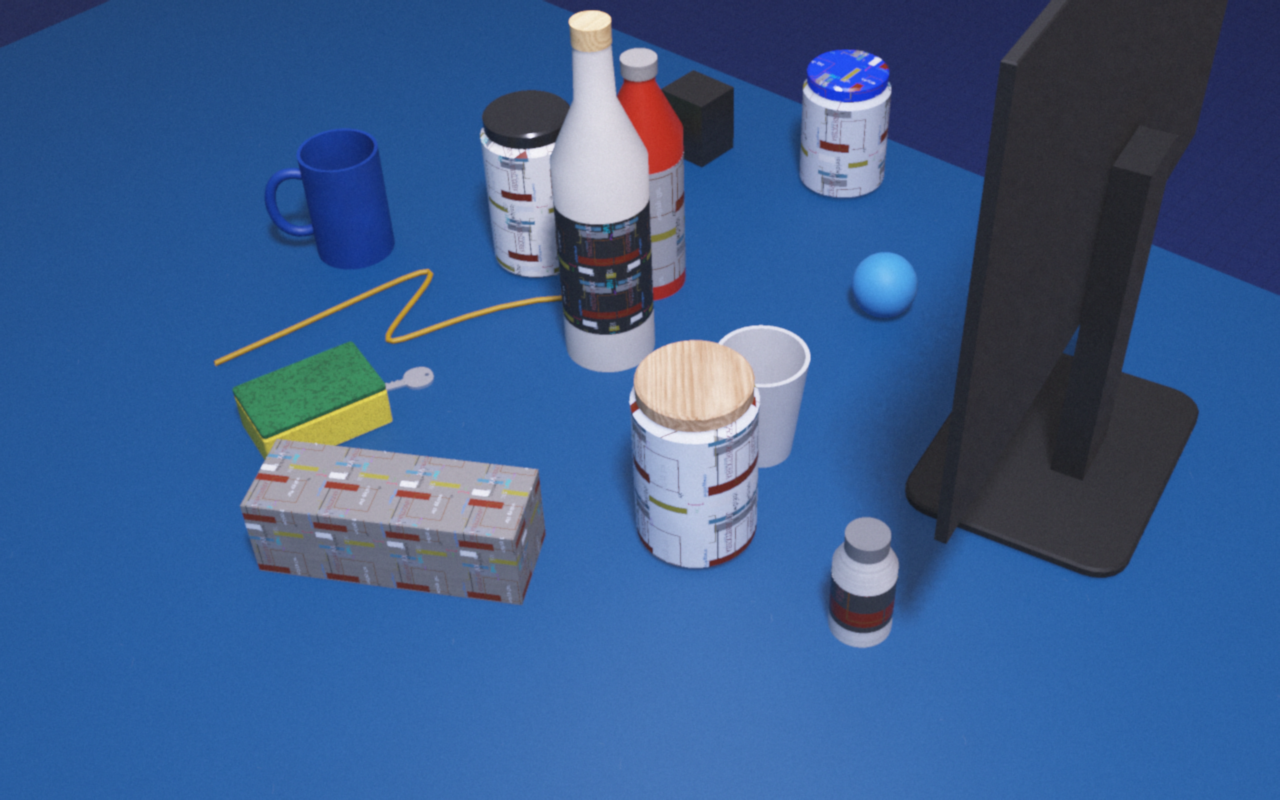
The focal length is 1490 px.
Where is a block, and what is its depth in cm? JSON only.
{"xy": [703, 115], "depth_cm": 143.3}
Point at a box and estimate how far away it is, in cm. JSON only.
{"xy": [396, 520], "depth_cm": 103.0}
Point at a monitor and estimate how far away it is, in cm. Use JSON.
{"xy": [1065, 275], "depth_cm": 93.9}
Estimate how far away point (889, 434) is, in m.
1.177
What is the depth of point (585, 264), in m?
1.175
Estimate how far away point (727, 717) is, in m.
0.982
